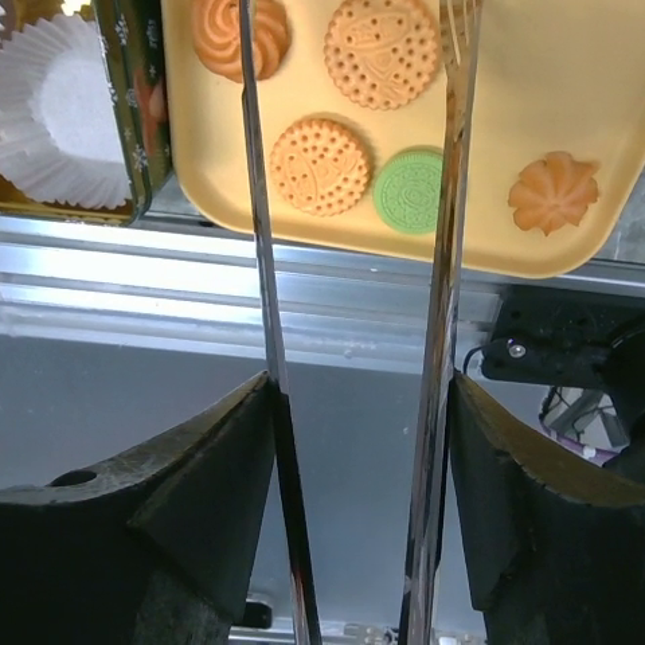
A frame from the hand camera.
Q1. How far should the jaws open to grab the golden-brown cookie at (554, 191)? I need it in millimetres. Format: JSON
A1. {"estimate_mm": 44}

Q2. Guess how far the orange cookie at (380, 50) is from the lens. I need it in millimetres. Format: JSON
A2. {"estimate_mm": 221}

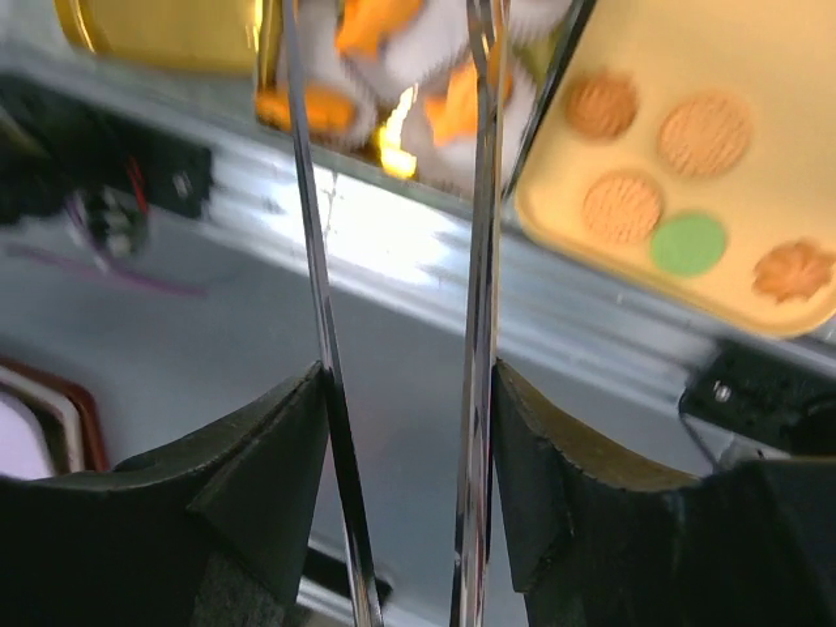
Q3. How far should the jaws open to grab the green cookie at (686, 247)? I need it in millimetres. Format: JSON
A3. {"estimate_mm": 45}

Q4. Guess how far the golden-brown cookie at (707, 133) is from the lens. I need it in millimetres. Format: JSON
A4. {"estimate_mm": 298}

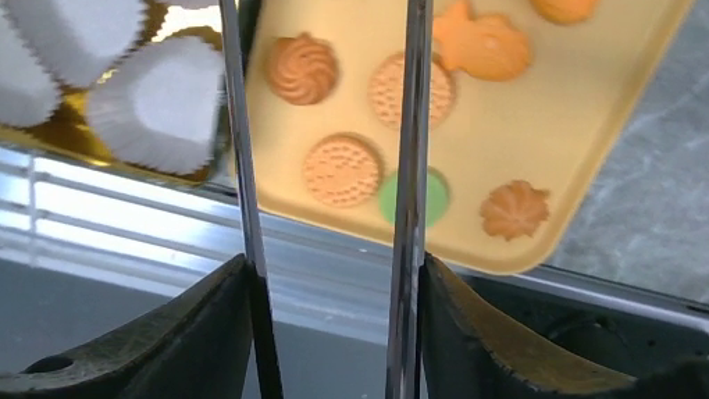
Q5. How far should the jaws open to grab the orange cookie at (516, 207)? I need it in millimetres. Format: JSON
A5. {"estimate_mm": 44}

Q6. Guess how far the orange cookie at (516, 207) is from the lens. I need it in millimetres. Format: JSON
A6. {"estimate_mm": 353}

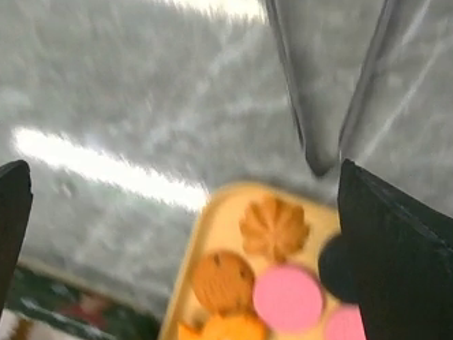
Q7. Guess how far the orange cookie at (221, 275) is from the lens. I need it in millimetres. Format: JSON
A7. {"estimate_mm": 348}

